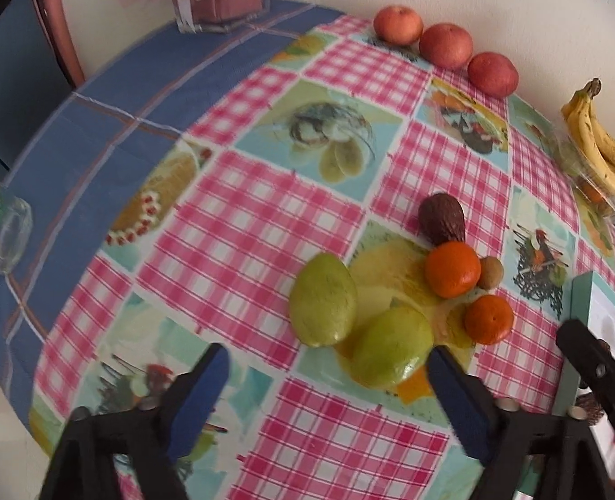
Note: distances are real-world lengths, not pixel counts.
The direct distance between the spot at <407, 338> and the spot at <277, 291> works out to 8 cm.
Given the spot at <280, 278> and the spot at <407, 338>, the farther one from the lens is the spot at <280, 278>.
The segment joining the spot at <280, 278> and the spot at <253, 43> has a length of 31 cm.
